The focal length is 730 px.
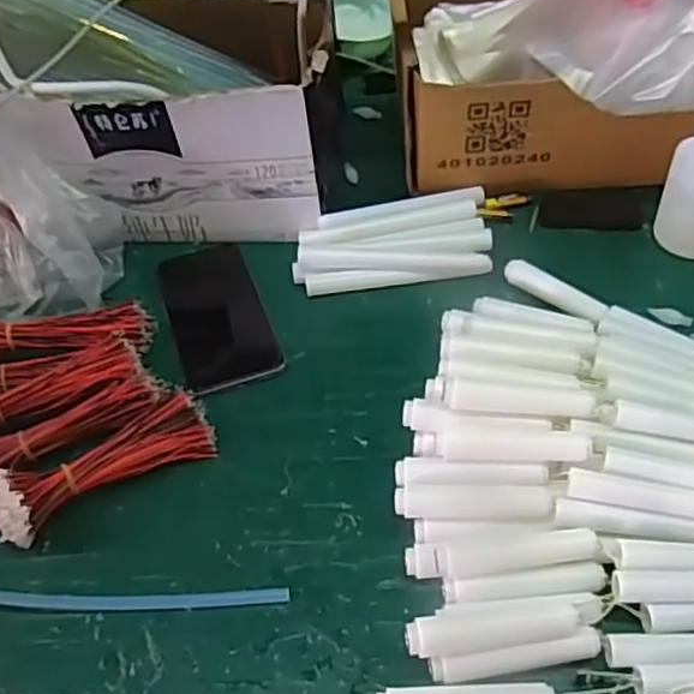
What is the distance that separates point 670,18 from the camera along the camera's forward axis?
520 millimetres

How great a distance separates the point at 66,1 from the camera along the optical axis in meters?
0.682

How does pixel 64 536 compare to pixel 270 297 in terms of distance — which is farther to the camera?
pixel 270 297

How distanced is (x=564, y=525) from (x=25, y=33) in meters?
0.596

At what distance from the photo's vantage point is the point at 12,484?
1.457 feet

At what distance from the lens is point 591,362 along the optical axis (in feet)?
1.533

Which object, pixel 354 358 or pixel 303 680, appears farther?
pixel 354 358

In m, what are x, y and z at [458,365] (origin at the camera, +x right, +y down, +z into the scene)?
(0.071, 0.013, 0.463)

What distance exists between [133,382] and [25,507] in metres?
0.115

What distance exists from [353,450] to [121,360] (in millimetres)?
177

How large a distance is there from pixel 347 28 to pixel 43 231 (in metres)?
0.478

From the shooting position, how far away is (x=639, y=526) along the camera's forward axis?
1.302 feet

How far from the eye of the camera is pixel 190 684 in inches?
15.31

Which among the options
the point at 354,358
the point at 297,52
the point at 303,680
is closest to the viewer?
the point at 303,680

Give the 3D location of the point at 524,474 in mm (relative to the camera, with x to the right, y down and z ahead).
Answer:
(104, 75, 418)

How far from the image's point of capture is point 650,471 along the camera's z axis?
0.408 metres

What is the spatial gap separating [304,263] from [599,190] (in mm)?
274

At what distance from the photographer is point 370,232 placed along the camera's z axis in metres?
0.613

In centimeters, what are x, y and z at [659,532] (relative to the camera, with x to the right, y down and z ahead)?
(17.6, 10.5, 39.6)

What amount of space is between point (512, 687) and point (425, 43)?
58.8cm

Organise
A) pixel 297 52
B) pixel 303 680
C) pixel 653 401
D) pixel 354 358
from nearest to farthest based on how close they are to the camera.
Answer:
pixel 303 680, pixel 653 401, pixel 354 358, pixel 297 52

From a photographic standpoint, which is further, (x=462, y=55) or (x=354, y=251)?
(x=462, y=55)

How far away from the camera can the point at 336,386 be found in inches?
21.15
